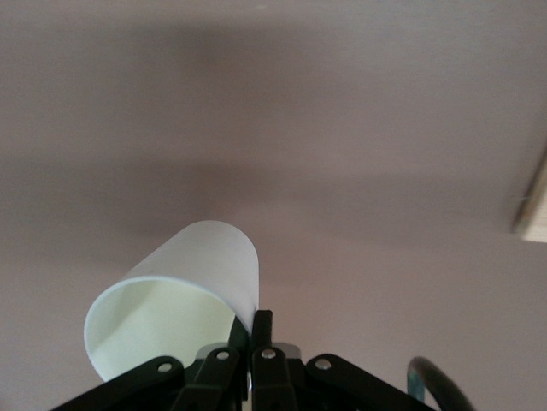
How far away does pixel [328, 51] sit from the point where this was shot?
~9.6 inches
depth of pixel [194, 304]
~7.9 inches
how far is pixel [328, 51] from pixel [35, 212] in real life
~12.5 inches
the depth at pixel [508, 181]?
~10.9 inches
